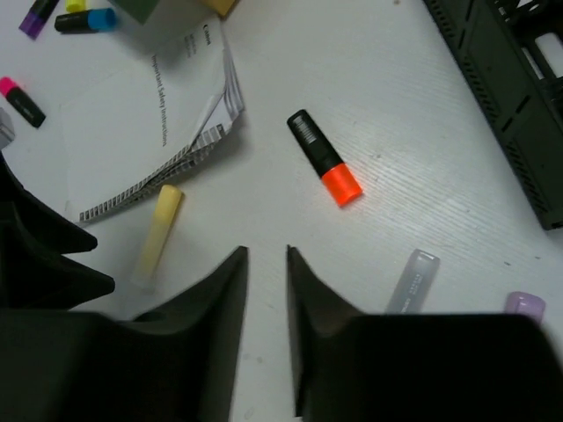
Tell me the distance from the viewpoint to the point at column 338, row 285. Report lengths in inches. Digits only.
13
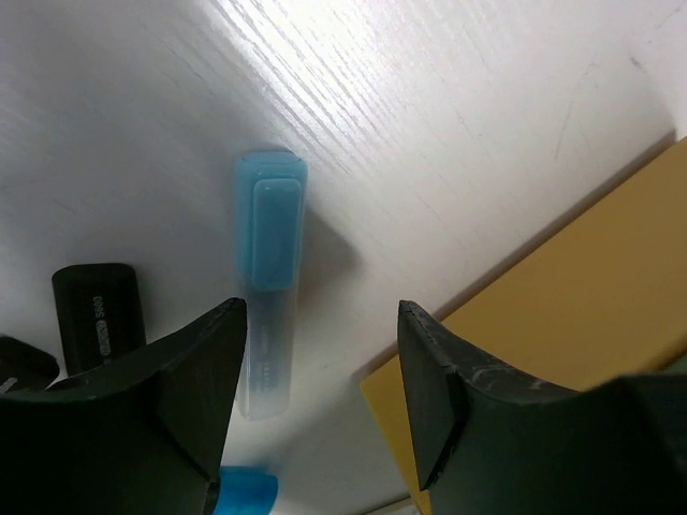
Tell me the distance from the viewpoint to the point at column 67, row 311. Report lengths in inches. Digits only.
5
